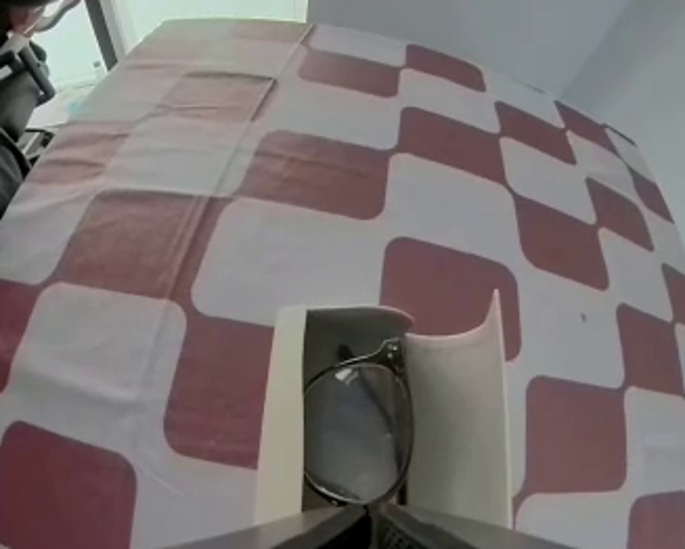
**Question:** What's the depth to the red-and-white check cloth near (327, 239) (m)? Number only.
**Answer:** 0.18

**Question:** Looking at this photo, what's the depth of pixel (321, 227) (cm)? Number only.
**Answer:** 18

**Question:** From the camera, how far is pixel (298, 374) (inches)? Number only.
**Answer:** 5

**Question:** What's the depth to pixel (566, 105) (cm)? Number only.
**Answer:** 33

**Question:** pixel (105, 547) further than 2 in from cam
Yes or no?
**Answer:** Yes.

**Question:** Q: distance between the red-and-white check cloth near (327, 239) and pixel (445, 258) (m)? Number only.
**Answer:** 0.07

